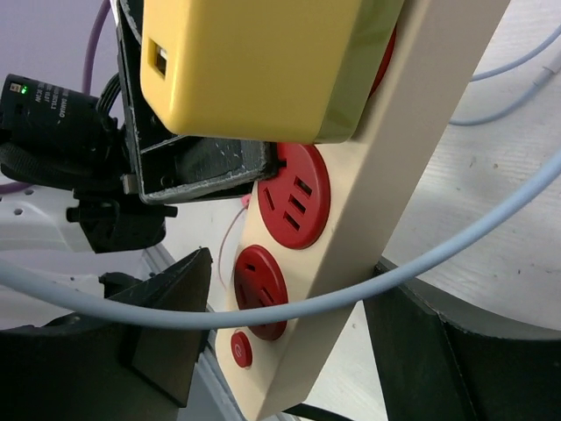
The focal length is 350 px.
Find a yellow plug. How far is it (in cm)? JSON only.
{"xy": [272, 70], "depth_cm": 6.3}
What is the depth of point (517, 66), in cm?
21.7
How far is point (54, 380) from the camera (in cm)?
5.5
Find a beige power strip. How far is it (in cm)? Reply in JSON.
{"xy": [374, 168], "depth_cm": 9.2}
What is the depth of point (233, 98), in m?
0.062
